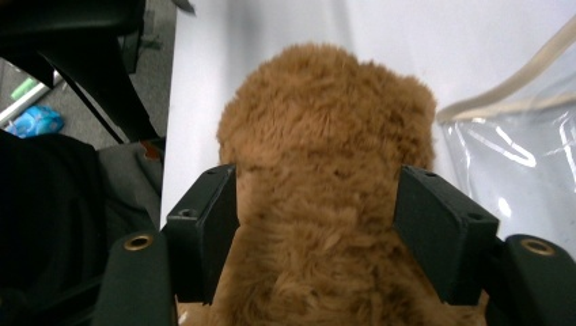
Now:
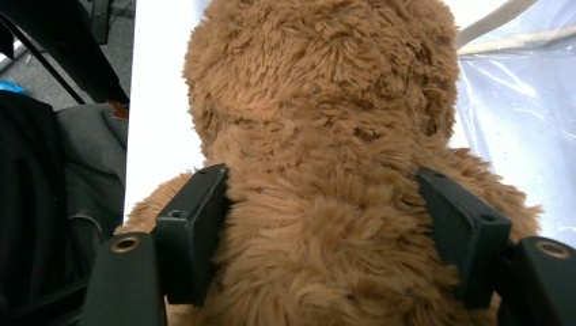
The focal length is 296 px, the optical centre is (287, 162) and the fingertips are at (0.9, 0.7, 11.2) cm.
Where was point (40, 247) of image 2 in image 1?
[84, 279]
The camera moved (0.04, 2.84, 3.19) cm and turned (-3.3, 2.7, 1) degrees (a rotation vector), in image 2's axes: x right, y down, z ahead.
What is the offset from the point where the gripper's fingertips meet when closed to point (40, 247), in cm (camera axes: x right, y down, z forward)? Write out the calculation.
Same point in image 1: (84, 279)
Lens distortion: small
With the camera's turn undone = (84, 279) rotated by (3.3, -2.7, -1) degrees = (69, 267)
Disparity in x = 69 − 40 = 29 px
Pixels from centre = 69 − 287 = -218 px
Depth = (focal length × move right − pixels from centre × move ahead) / disparity = (296 × 0.04 − (-218) × 3.19) / 29 = (11.84 − (-695.42)) / 29 = 707.26 / 29 = 24.4 cm
Right of the camera ≈ -20.6 cm
Down from the camera ≈ 7.1 cm
From the fingertips = (right, down, depth) − fingertips = (-20.6, 7.1, 24.4) − (0.9, 0.7, 11.2) = (-21.5, 6.4, 13.2) cm
Between the fingers? no
